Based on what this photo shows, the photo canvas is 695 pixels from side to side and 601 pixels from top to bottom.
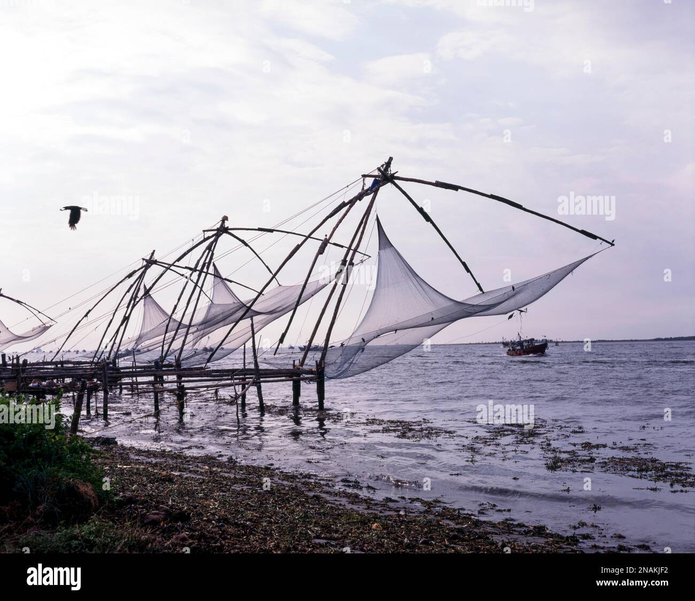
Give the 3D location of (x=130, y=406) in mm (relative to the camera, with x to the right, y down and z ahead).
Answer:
(-11367, 5550, 28859)

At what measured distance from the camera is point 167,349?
20516 millimetres

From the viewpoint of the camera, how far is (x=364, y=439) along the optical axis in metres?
16.8

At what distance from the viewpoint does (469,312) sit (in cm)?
1177

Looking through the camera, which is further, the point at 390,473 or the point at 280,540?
the point at 390,473

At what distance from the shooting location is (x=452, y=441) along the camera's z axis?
16031 millimetres

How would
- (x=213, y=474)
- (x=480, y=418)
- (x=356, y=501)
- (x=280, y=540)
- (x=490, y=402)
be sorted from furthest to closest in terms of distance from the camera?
(x=490, y=402) > (x=480, y=418) > (x=213, y=474) > (x=356, y=501) > (x=280, y=540)

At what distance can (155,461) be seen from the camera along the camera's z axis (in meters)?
12.4

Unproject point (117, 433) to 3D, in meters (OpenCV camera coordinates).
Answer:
(-7.70, 4.46, 18.42)

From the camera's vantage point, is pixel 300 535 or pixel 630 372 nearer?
pixel 300 535

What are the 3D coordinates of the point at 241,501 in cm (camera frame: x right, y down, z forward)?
(-162, 306, 841)

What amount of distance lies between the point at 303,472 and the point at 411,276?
507 centimetres

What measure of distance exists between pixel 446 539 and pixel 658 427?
14.5 metres

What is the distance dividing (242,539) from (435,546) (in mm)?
2436

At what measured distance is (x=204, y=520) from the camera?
677cm

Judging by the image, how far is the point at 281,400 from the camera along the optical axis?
1210 inches

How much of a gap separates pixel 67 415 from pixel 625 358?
213 feet

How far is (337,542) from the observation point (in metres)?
6.83

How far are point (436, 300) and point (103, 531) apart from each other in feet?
28.7

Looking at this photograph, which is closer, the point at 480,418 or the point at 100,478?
the point at 100,478

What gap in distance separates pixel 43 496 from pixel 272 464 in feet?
24.2

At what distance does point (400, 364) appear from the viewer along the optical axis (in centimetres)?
7525

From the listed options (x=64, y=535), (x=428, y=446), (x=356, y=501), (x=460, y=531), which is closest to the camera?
(x=64, y=535)
